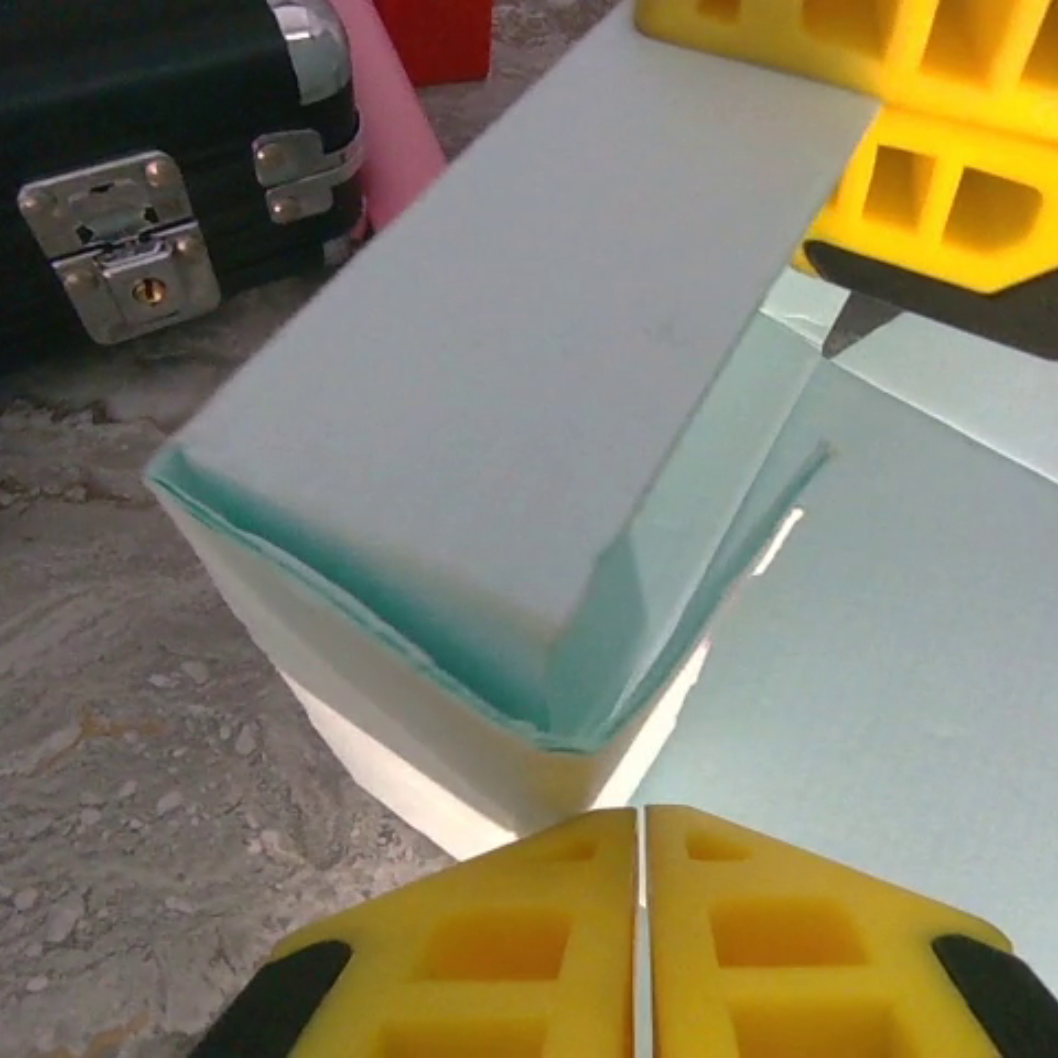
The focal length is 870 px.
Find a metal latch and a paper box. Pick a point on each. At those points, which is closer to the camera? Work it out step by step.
Metal latch: pixel (117, 232), depth ≈ 15.8 cm
Paper box: pixel (486, 501), depth ≈ 7.0 cm
Compare the depths: 7.0 < 15.8
Closer: paper box
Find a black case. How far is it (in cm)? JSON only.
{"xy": [126, 164], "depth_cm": 14.9}
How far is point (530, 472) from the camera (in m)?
0.071
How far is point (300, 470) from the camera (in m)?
0.070
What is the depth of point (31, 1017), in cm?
13.4
